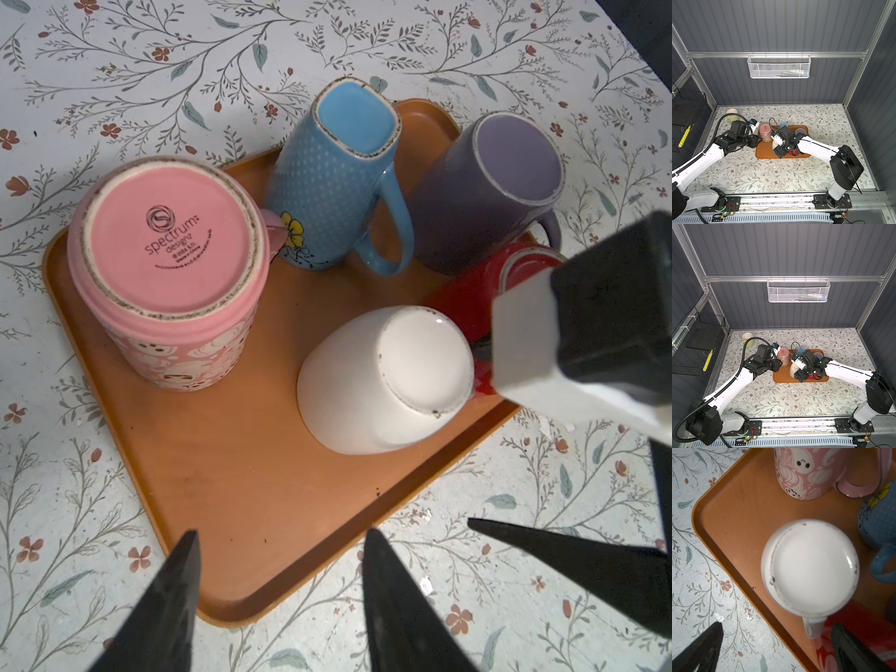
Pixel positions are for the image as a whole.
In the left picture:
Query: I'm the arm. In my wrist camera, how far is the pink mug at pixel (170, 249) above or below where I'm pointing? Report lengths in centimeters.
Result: 4.5 up
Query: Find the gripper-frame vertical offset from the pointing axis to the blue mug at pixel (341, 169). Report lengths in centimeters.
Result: 7.0 up
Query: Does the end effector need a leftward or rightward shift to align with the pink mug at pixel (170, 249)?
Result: left
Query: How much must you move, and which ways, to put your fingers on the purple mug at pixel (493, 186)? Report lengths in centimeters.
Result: 14.3 to the right; 5.9 up; 19.9 forward
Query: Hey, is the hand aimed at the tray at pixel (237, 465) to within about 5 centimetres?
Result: no
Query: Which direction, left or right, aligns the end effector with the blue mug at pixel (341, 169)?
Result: right
